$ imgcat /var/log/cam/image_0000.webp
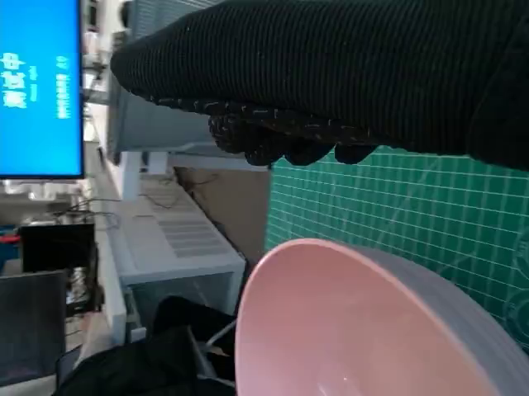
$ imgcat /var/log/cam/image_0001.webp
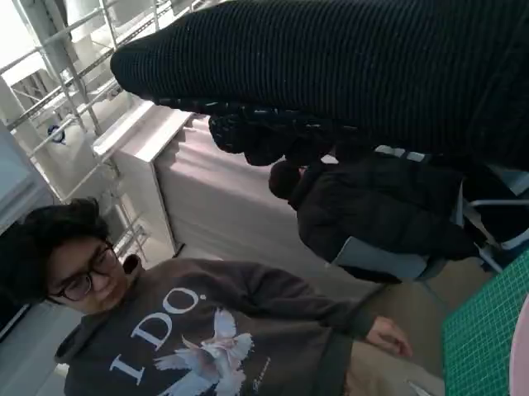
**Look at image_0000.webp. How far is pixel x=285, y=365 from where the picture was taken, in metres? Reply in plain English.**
The camera depth at pixel x=285, y=365 is 0.23 m.

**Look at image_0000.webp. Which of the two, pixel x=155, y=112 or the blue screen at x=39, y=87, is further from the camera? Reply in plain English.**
Between pixel x=155, y=112 and the blue screen at x=39, y=87, the greater distance from the camera belongs to the blue screen at x=39, y=87.

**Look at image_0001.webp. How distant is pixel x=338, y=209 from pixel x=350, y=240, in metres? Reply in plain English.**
Pixel x=350, y=240 and pixel x=338, y=209 sit about 0.14 m from each other.

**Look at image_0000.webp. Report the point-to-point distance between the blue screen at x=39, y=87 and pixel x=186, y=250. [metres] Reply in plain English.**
distance from the blue screen at x=39, y=87 to pixel x=186, y=250 is roughly 1.26 m

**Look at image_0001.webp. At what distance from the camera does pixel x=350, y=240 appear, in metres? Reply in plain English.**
The distance between the camera and pixel x=350, y=240 comes out to 1.36 m.

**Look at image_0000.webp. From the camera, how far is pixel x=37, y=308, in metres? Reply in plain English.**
The camera sees pixel x=37, y=308 at a depth of 1.81 m.

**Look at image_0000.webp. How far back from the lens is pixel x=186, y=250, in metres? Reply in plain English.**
The z-distance from the camera to pixel x=186, y=250 is 2.09 m.

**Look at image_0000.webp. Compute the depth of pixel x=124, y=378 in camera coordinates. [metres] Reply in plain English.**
The camera is separated from pixel x=124, y=378 by 1.18 m.

